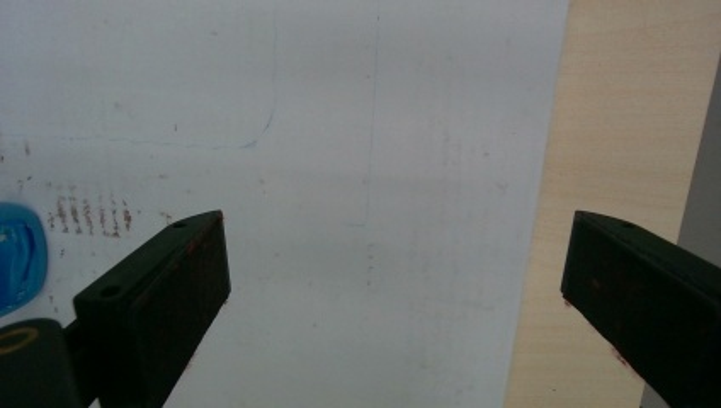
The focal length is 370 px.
Looking through the camera, the spot at pixel column 306, row 68 is about 271 millimetres away.
Seen from the camera, the spot at pixel column 626, row 48 lies at a depth of 264 millimetres.
A straight line from the spot at pixel column 534, row 72 to the spot at pixel column 626, row 48 would be 72 millimetres long.
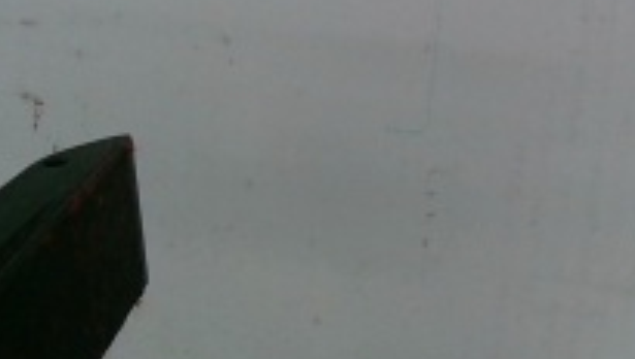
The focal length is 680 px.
Looking through the camera, the spot at pixel column 453, row 196 is about 275 millimetres away.
Seen from the camera, the spot at pixel column 277, row 338 lies at a depth of 307 millimetres.
A straight line from the spot at pixel column 571, row 267 to the spot at pixel column 360, row 47 would be 126 millimetres long.
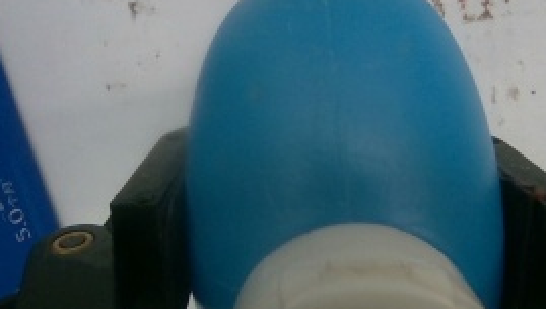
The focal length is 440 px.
Looking through the camera, the spot at pixel column 524, row 15 is about 220 millimetres away.
Seen from the camera, the spot at pixel column 143, row 293 lies at a depth of 79 millimetres.
A straight line from the spot at pixel column 408, row 161 to the spot at pixel column 473, row 39 would be 183 millimetres long.
